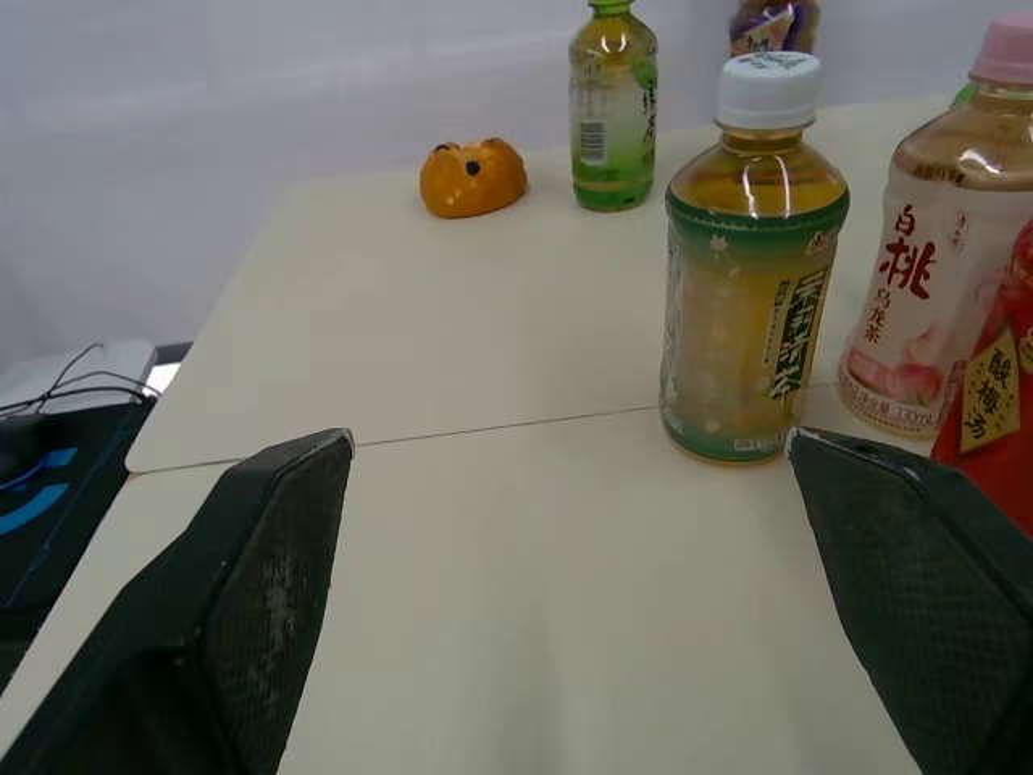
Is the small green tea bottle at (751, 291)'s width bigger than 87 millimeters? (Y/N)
N.
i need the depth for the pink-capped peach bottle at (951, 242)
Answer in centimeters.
The depth is 22.1 centimeters.
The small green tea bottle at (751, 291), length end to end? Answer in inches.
It's 5.9 inches long.
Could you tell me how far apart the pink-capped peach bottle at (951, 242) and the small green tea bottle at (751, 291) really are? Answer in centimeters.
Best guess: 7.6 centimeters.
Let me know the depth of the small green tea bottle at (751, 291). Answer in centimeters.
Around 21.4 centimeters.
